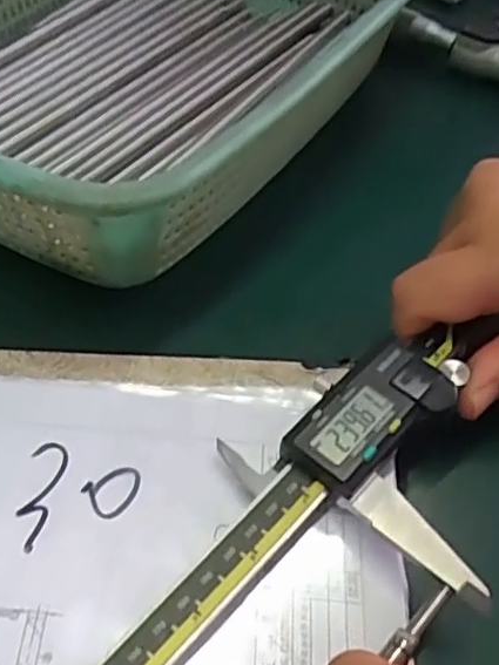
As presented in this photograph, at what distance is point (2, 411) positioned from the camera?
24.0cm

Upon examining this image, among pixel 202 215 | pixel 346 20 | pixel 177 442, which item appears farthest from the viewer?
pixel 346 20

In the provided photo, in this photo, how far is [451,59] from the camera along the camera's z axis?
1.409 ft

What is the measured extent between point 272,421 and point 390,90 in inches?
10.19

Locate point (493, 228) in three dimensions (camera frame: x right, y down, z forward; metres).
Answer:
(0.084, -0.035, 0.251)

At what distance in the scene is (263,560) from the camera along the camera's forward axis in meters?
0.204

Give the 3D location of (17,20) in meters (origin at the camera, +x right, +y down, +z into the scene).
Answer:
(-0.132, -0.173, 0.397)

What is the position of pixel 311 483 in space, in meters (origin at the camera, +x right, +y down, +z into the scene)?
(0.020, 0.050, 0.220)

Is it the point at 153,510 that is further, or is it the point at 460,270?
the point at 460,270

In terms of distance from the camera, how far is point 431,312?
250 millimetres

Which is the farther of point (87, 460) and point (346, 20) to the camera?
point (346, 20)

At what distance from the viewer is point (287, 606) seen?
0.208m

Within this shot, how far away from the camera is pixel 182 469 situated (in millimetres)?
232

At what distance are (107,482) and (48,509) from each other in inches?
0.85

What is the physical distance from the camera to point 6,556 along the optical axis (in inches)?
8.16

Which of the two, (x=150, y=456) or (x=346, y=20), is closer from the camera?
(x=150, y=456)

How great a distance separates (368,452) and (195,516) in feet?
0.197

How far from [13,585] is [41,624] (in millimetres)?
16

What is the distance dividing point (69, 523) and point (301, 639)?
83mm

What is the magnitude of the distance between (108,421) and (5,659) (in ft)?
0.283

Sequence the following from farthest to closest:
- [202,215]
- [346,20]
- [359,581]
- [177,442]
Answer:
1. [346,20]
2. [202,215]
3. [177,442]
4. [359,581]

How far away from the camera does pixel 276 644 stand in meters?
0.200

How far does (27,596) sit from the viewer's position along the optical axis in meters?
0.199
